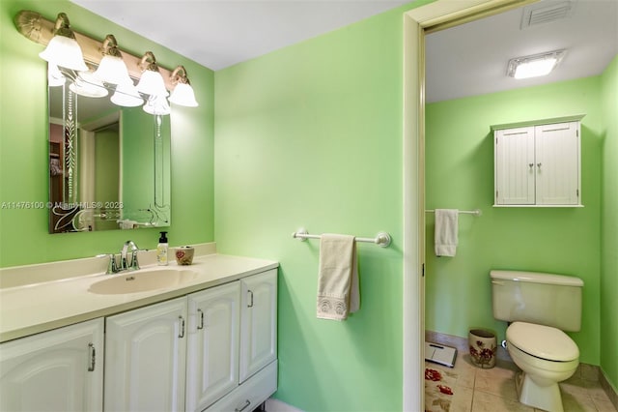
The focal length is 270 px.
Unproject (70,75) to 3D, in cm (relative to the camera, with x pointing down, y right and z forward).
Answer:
(-62, -113, 131)

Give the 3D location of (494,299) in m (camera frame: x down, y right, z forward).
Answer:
(0.74, 1.48, 2.19)

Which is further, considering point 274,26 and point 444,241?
point 444,241

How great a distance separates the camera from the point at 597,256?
1.99 metres

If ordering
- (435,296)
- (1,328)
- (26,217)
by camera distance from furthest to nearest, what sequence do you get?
(435,296) → (26,217) → (1,328)

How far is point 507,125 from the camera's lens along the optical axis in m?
2.16

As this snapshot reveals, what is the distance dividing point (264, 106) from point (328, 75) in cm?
47

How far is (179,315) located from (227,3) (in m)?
1.46

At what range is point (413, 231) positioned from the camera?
1302 millimetres

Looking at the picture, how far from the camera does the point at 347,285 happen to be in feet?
4.42

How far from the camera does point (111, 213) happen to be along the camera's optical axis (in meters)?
1.45

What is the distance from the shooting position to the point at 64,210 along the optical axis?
128 cm

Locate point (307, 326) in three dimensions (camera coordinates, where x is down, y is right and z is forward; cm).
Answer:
(69, -1, 158)

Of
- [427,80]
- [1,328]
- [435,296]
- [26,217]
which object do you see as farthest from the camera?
[435,296]

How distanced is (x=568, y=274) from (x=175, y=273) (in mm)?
2750

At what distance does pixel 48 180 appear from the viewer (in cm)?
125

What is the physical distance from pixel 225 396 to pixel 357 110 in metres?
1.58

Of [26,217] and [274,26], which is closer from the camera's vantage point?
[26,217]

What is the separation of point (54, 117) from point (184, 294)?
1.02 meters

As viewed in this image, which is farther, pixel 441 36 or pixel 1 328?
pixel 441 36

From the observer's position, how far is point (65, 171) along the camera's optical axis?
4.20 ft

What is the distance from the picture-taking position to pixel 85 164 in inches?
52.7

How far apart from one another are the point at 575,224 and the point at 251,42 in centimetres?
262
